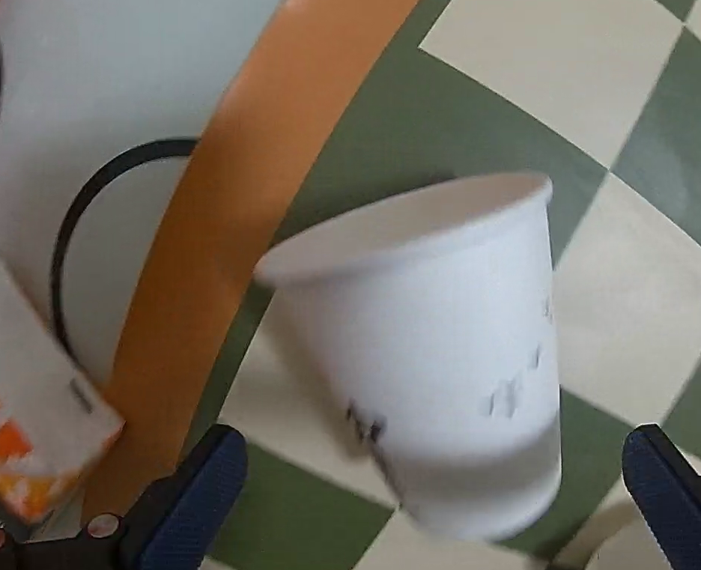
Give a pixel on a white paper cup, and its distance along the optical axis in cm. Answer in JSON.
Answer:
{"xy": [445, 355], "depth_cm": 9.9}

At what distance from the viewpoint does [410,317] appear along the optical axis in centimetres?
9.6

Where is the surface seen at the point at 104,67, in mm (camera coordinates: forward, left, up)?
(154, 104, 86)

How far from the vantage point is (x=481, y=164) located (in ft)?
0.470

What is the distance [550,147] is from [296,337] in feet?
0.355

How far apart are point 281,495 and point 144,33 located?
190mm

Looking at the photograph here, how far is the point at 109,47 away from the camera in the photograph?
153 millimetres

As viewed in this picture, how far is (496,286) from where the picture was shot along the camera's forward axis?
0.317 feet

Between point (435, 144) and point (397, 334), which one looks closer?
point (397, 334)

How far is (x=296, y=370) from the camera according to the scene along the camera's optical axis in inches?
6.35

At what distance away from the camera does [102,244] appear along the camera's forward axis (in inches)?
6.49

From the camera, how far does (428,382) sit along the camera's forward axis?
101 mm

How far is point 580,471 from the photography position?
0.519 ft

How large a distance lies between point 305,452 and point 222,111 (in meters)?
0.126

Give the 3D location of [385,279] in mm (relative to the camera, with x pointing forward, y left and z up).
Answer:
(93, -7, 1)

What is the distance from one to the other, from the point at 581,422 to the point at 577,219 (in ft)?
0.254

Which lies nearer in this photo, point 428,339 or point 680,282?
point 428,339
